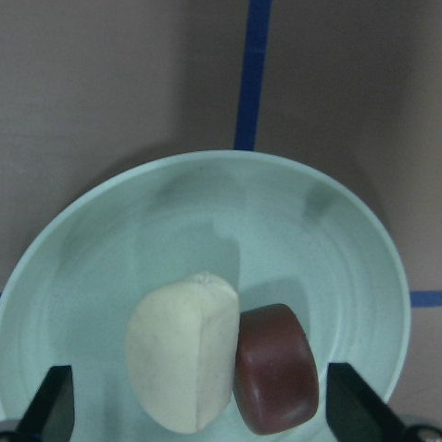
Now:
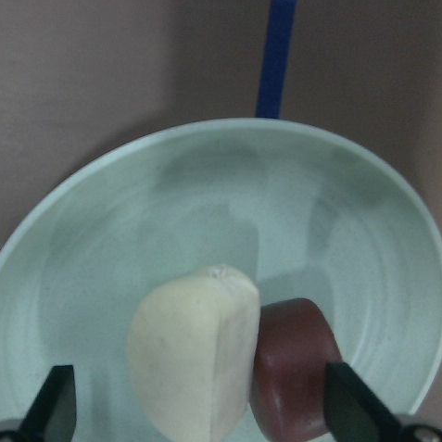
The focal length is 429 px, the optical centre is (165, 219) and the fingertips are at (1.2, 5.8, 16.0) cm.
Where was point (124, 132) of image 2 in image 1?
[123, 161]
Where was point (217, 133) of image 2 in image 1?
[200, 163]
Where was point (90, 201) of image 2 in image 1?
[94, 219]
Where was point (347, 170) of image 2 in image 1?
[313, 192]
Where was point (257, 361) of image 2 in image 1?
[238, 357]
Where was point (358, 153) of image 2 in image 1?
[320, 178]
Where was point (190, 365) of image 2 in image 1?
[179, 357]
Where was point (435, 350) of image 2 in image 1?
[399, 350]
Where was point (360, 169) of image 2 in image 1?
[325, 192]
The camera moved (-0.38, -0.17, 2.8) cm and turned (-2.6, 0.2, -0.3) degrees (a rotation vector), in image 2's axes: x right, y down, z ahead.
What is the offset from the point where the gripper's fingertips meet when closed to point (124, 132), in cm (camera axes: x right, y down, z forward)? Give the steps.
Same point in image 1: (123, 161)
Lens distortion: small
Corrected for the turn = (123, 161) rotated by (2.6, -0.2, 0.3) degrees = (122, 141)
Shift in y = 141 - 132 = 9 px, too small to triangulate
Estimated depth ≈ 16.3 cm
Right of the camera = (x - centre x) * depth / focal length = (124 - 165) * 16.3 / 429 = -1.6 cm
Down from the camera = (y - centre y) * depth / focal length = (132 - 219) * 16.3 / 429 = -3.3 cm
From the fingertips = (right, down, depth) - fingertips = (-1.6, -3.3, 16.3) - (1.2, 5.8, 16.0) = (-2.8, -9.1, 0.3) cm
Between the fingers? no
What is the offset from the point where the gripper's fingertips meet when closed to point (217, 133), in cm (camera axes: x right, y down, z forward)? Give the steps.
Same point in image 1: (200, 163)
Lens distortion: small
Corrected for the turn = (200, 163) rotated by (2.6, -0.2, 0.3) degrees = (199, 143)
Shift in x = 199 - 217 = -18 px
Pixels from centre = 199 - 165 = 34 px
Depth = (focal length * move right - pixels from centre * move ahead) / shift = (429 * (-0.38) - 34 * 2.8) / (-18) = (-163.02 - 95.2) / (-18) = -258.22 / (-18) = 14.3 cm
Right of the camera = (x - centre x) * depth / focal length = (217 - 165) * 14.3 / 429 = 1.7 cm
Down from the camera = (y - centre y) * depth / focal length = (133 - 219) * 14.3 / 429 = -2.9 cm
From the fingertips = (right, down, depth) - fingertips = (1.7, -2.9, 14.3) - (1.2, 5.8, 16.0) = (0.5, -8.7, -1.7) cm
Between the fingers? no
